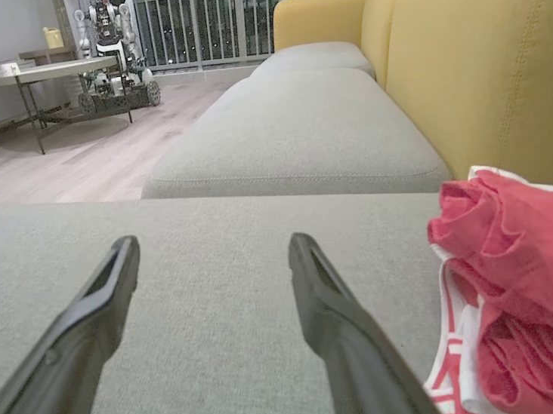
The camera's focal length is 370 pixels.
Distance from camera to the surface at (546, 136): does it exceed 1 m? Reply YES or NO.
NO
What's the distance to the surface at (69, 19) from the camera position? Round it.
3.2 m
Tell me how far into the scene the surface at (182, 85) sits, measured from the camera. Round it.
3.9 m
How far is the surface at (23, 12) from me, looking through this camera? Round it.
2.8 m
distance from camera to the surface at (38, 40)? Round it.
3.0 m
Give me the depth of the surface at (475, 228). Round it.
0.2 m
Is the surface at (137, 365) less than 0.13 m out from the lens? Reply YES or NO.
NO
